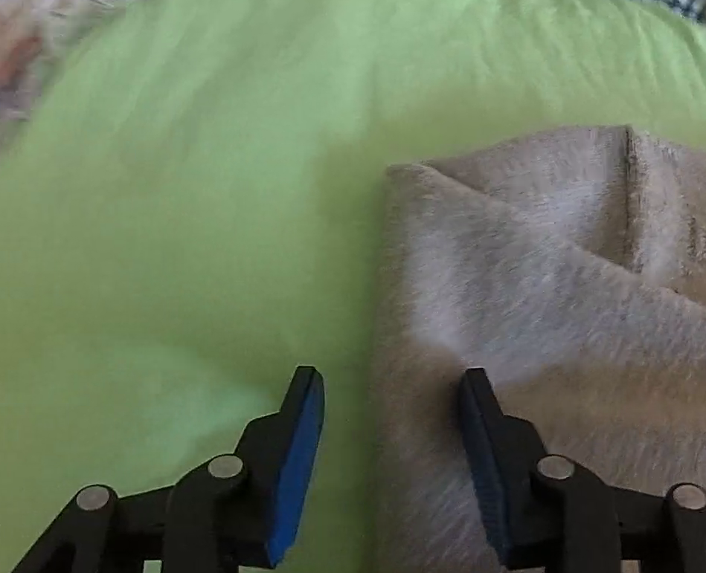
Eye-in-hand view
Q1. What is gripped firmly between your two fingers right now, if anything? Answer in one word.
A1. Nothing

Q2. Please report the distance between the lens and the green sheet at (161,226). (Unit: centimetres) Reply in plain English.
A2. From the viewpoint of this photo, the green sheet at (161,226) is 15.3 centimeters away.

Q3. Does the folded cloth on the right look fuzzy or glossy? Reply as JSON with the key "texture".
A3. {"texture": "fuzzy"}

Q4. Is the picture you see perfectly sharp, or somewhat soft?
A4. The picture is somewhat soft, with little crisp detail.

